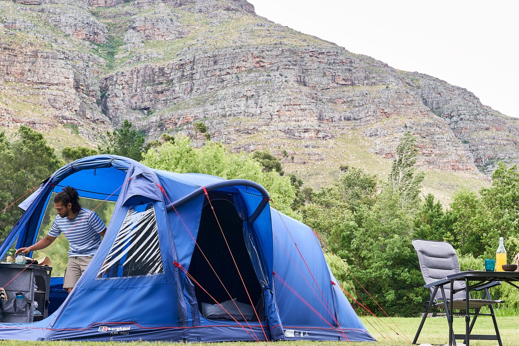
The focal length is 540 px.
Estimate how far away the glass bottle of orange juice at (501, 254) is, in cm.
530.5
